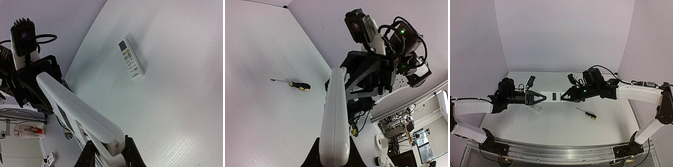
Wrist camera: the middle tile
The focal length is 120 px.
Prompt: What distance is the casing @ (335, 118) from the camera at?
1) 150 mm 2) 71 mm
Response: 2) 71 mm

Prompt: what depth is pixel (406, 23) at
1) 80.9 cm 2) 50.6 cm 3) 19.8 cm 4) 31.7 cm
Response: 3) 19.8 cm

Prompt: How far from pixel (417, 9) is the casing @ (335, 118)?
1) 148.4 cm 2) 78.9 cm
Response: 2) 78.9 cm

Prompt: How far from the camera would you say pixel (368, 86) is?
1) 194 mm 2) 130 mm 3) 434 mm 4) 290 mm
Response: 1) 194 mm

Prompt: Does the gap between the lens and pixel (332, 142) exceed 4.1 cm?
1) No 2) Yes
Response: 2) Yes

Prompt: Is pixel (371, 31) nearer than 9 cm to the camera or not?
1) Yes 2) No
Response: 2) No

